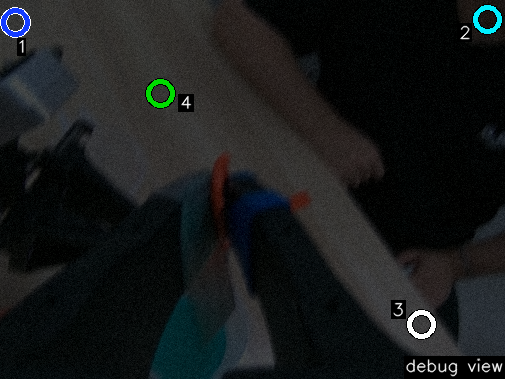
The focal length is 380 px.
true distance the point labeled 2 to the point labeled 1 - 63 cm
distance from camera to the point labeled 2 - 44 cm
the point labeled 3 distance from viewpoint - 47 cm
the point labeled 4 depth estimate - 54 cm
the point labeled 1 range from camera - 53 cm
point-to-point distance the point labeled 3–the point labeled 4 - 47 cm
